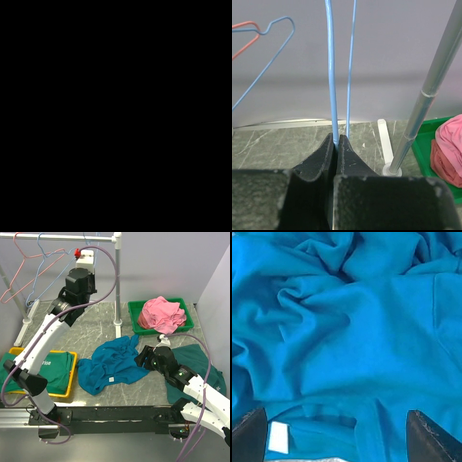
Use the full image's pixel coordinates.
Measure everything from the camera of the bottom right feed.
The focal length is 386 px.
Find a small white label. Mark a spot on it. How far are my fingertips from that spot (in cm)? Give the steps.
Where the fingertips would meet: at (334, 418), depth: about 14.9 cm
Small white label: at (279, 438), depth: about 32.6 cm
Ahead = object depth - fingertip depth = 32.6 - 14.9 = 17.7 cm
Right of the fingertips: about -5.3 cm
Down from the fingertips: about 3.9 cm
Straight-line distance = sqrt(ahead^2 + right^2 + down^2) = sqrt(17.7^2 + (-5.3)^2 + 3.9^2) = 18.9 cm
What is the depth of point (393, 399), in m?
0.281
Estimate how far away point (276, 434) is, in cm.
32.8
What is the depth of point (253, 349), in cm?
32.2
